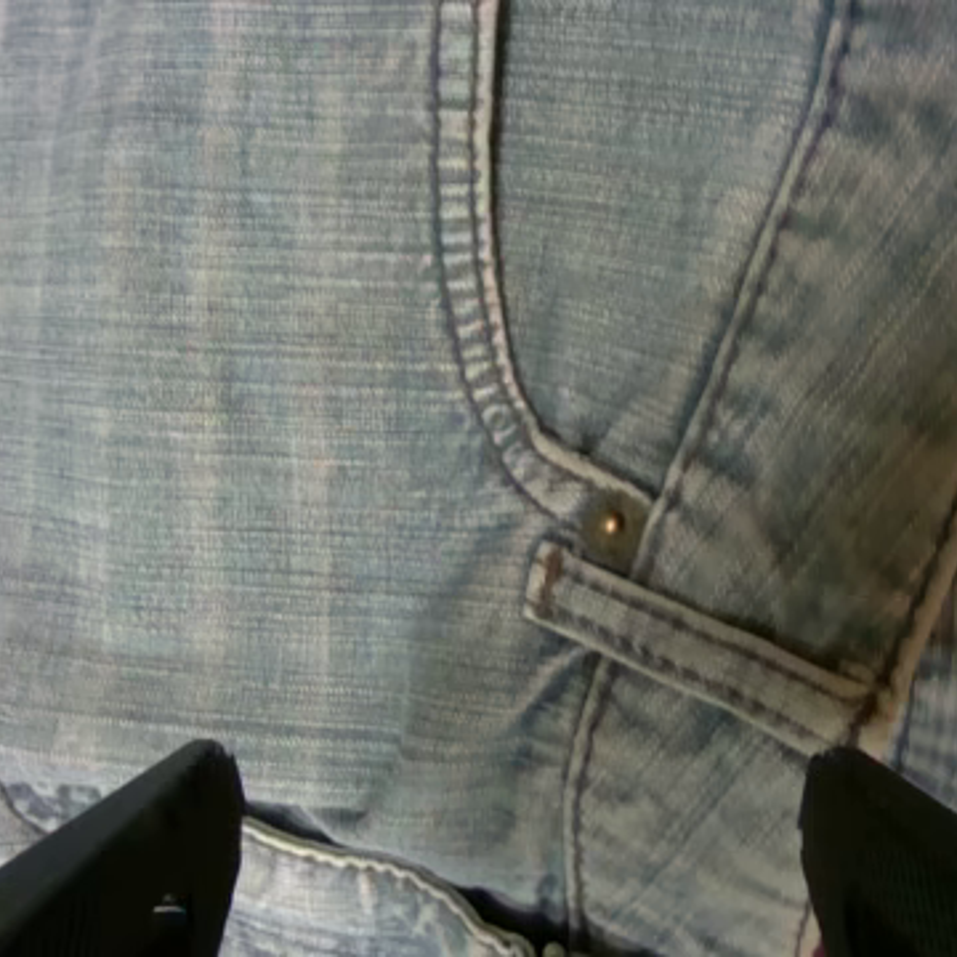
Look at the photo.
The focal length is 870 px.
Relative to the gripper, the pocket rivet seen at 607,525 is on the right.
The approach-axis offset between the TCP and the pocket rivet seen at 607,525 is 3.8 centimetres.
